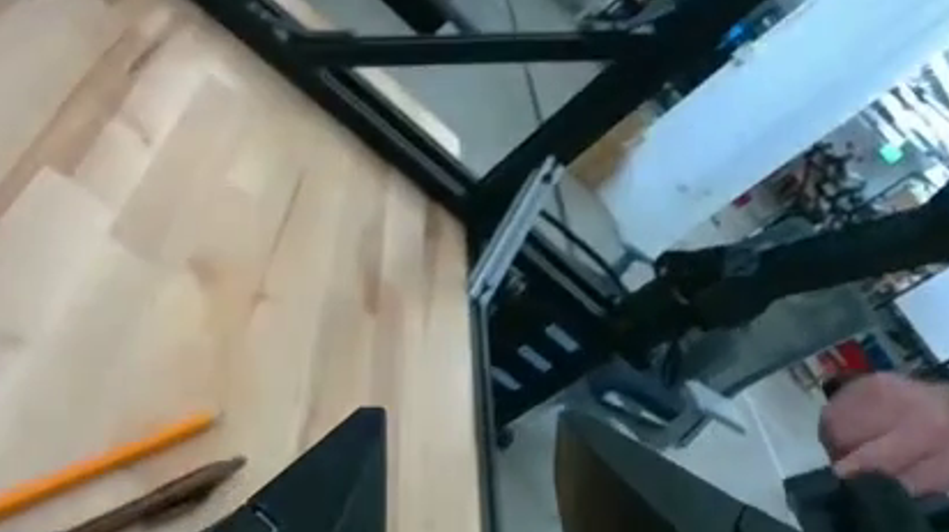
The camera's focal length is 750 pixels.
> To tow the brown pen at (x=176, y=496) further from the centre of the photo, which side of it should the rope be tied to, left or right?
Left
> If the centre marker had to be moved to sit on the brown pen at (x=176, y=496), should the marker go left or right?
Left
